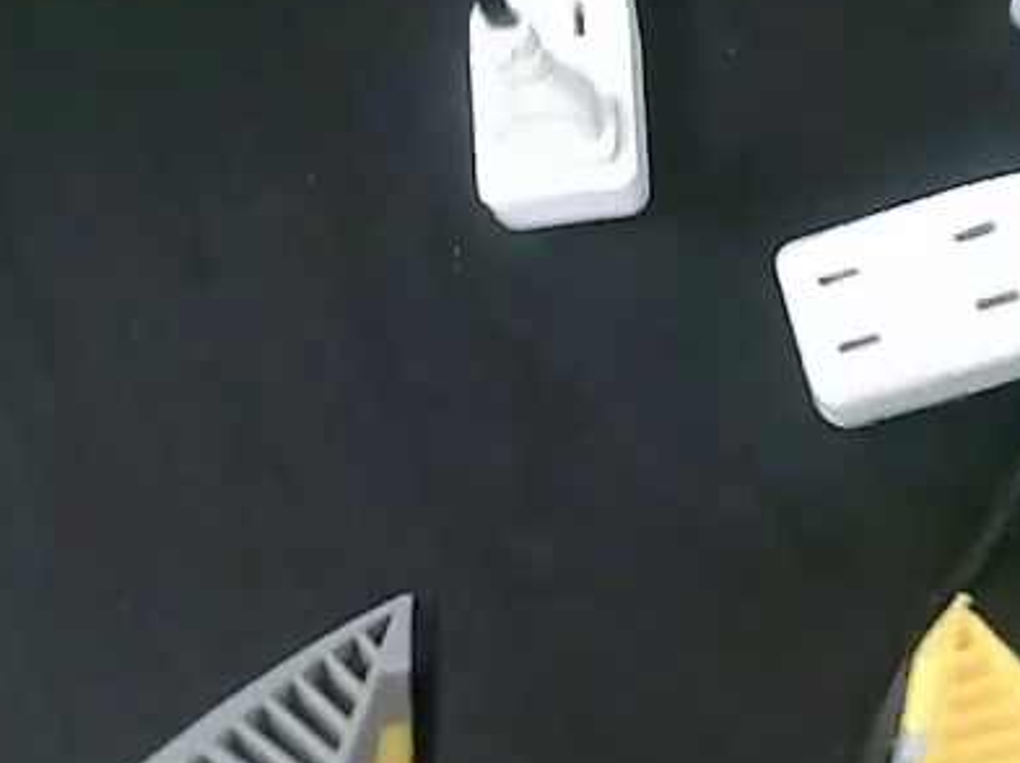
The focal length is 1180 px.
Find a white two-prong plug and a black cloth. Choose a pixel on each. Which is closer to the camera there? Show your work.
White two-prong plug: pixel (559, 138), depth ≈ 20.7 cm
Black cloth: pixel (123, 349), depth ≈ 24.7 cm
Compare the depths: 20.7 < 24.7
Closer: white two-prong plug
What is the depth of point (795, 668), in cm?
20.5
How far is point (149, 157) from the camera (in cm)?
24.9
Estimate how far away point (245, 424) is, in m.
0.237
